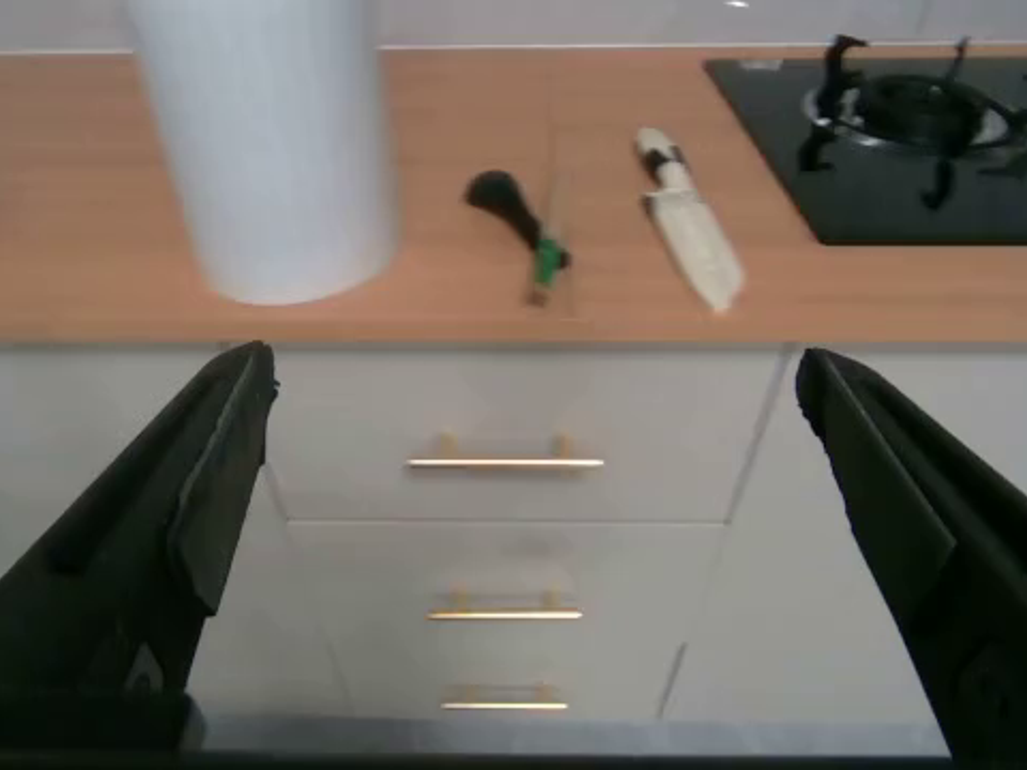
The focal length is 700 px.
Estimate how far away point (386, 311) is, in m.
0.46
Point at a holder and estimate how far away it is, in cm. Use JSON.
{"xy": [266, 146], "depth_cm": 38.7}
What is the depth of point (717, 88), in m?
0.73
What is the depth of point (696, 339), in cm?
44.7
